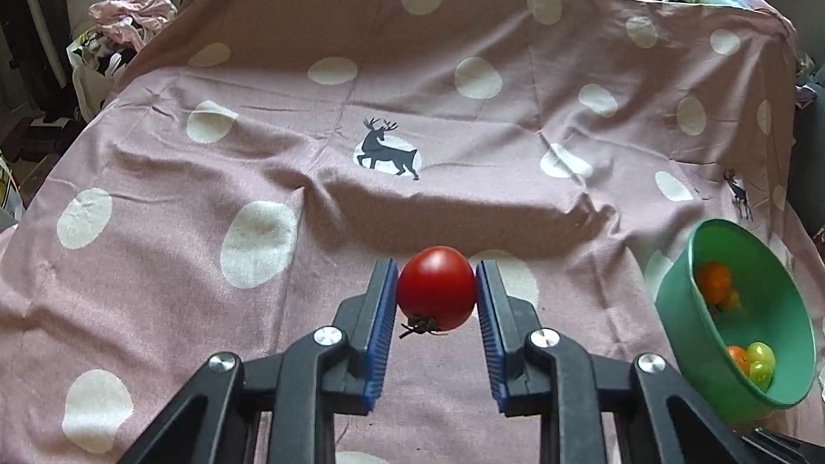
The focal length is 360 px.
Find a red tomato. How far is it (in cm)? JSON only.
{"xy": [438, 279], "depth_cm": 11.0}
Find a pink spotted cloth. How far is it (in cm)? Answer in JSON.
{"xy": [576, 124], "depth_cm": 46.1}
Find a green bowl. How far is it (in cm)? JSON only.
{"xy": [731, 242], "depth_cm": 27.8}
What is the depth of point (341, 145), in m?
0.352
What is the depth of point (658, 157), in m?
0.482
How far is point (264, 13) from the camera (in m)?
0.448
